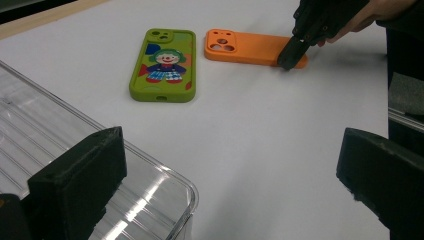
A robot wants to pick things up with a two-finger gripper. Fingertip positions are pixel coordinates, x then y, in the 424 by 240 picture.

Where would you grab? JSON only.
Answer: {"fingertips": [[33, 110], [115, 117]]}

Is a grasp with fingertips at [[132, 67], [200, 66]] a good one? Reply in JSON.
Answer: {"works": true}

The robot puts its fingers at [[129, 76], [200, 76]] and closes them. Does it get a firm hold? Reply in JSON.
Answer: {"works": true}

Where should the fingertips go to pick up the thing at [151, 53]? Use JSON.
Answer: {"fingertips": [[133, 61], [201, 64]]}

